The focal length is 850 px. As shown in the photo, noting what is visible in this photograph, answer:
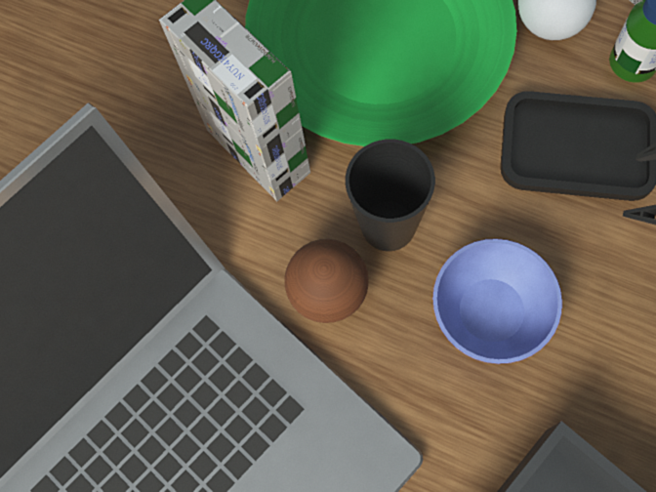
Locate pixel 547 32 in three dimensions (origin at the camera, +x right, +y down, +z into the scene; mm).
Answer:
(190, -185, 731)

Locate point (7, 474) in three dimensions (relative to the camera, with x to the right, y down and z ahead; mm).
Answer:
(-245, 175, 655)

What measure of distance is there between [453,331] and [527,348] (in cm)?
5.9

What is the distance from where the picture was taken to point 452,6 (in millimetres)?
776

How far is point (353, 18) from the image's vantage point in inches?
30.70

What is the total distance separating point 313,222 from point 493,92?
19.1 centimetres

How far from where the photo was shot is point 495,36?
75.0 cm

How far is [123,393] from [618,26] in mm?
539

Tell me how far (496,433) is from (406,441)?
7.2cm

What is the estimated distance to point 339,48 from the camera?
77.1 centimetres

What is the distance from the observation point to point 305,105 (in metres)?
0.740

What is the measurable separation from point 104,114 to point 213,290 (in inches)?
7.88

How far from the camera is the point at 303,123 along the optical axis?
2.382 ft

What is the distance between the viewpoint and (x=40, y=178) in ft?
1.751

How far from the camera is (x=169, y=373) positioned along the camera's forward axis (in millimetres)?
676

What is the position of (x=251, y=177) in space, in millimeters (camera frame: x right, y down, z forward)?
(-67, -60, 740)

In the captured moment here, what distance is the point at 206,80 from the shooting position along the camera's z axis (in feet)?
2.000

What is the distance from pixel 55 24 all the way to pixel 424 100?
353 millimetres
